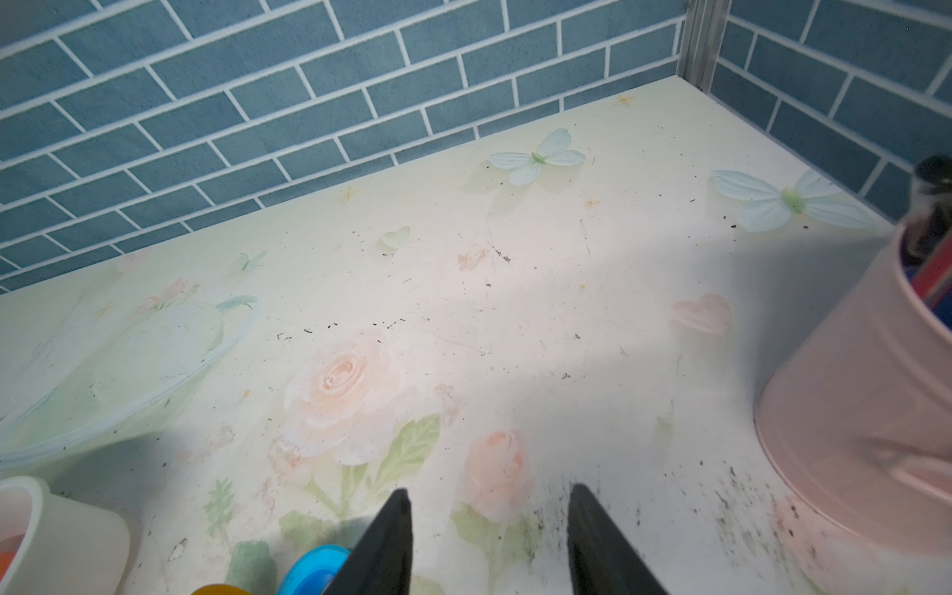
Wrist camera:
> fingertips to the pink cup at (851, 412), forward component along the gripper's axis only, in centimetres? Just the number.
3.8
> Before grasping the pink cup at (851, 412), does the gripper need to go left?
no
